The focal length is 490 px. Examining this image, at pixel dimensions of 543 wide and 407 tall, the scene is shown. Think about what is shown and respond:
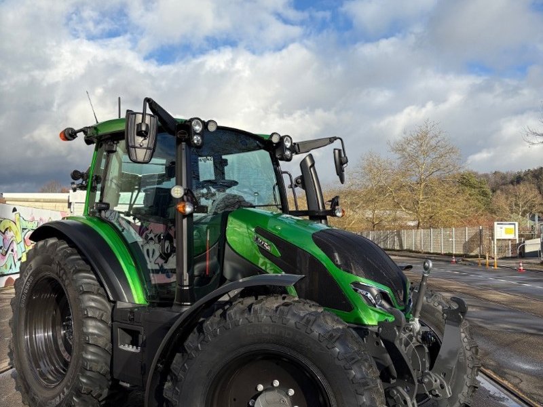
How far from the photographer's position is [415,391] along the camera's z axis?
274 centimetres

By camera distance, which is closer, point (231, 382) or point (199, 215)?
point (231, 382)

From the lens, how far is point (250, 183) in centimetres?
411

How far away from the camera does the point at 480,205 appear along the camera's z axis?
65000 millimetres

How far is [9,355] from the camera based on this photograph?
4.60 m

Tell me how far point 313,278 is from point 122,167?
7.08ft

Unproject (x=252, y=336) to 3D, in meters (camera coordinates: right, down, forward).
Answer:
(-0.10, 0.74, 2.76)

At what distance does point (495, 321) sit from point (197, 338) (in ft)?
24.1

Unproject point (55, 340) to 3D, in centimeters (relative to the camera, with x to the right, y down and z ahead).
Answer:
(-201, 127, 458)

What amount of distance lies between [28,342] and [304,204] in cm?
287

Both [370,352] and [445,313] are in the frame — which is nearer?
[370,352]

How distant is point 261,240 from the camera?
133 inches

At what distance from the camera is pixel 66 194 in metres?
27.5

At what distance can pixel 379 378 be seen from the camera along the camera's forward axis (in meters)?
2.57

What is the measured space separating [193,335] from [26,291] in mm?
2352

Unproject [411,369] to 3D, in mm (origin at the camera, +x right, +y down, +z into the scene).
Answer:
(777, 919, 2732)

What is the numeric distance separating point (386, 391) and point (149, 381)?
1.41 m

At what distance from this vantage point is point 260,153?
171 inches

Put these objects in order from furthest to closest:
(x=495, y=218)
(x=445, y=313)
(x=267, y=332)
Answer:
(x=495, y=218) > (x=445, y=313) > (x=267, y=332)

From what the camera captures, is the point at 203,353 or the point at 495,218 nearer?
the point at 203,353

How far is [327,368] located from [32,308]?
316 centimetres

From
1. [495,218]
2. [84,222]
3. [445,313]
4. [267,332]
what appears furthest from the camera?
[495,218]

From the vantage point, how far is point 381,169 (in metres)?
48.7
